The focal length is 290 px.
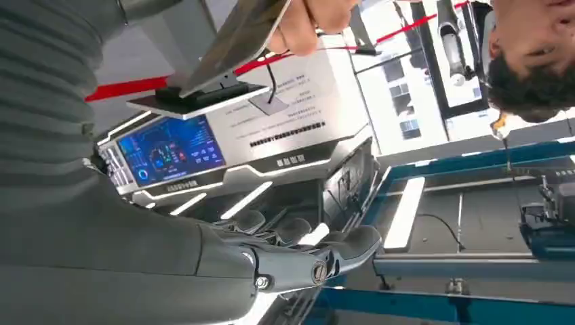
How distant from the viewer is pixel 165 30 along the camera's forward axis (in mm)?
1074

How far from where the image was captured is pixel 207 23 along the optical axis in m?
1.252
